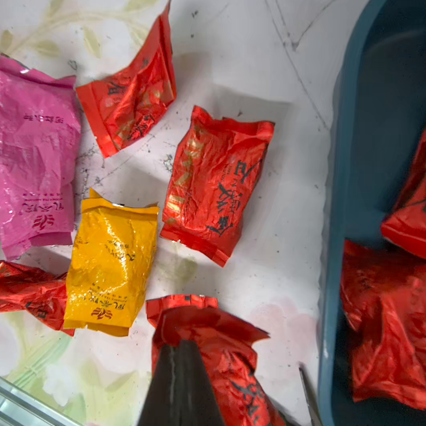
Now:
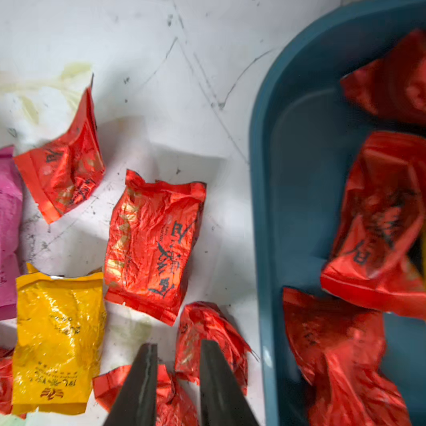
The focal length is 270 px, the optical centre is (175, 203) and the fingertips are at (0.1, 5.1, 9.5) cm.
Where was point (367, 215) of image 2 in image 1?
out of view
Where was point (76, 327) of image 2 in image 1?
[131, 254]
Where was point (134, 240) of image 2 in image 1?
[195, 178]
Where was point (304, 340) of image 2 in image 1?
[358, 285]
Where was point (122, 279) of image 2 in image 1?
[181, 215]
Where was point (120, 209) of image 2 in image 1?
[185, 145]
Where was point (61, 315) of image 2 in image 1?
[119, 242]
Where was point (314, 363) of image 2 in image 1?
[364, 308]
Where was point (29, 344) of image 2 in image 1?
[82, 268]
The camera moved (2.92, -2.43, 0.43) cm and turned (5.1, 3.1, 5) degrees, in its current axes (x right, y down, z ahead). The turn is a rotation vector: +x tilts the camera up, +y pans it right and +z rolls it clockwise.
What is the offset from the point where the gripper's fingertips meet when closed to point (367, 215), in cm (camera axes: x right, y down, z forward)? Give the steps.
In image 1: out of view, so can't triangulate
Estimated depth ~ 15.3 cm
Right of the camera = (x - centre x) * depth / focal length = (367 - 175) * 15.3 / 270 = 10.9 cm
Down from the camera = (y - centre y) * depth / focal length = (215 - 203) * 15.3 / 270 = 0.7 cm
Offset = (right, down, depth) - fingertips = (10.9, 0.7, 15.3) - (0.1, 5.1, 9.5) = (10.8, -4.4, 5.8) cm
If I closed now, would that point be between the fingertips? no
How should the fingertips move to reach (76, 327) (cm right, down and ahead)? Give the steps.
In image 1: (131, 254)
Lens distortion: small
With the camera's turn undone = (131, 254) rotated by (-5.1, -3.1, -5) degrees = (121, 284)
Shift in x = 121 - 76 = 45 px
Pixels from centre = 121 - 175 = -54 px
Depth = (focal length * move right - pixels from centre * move ahead) / shift = (270 * 2.92 - (-54) * 0.43) / 45 = (788.4 - (-23.22)) / 45 = 811.62 / 45 = 18.0 cm
Right of the camera ~ -6.6 cm
Down from the camera ~ 7.7 cm
Offset = (right, down, depth) - fingertips = (-6.6, 7.7, 18.0) - (0.1, 5.1, 9.5) = (-6.7, 2.6, 8.5) cm
If I closed now, would that point be between the fingertips? no
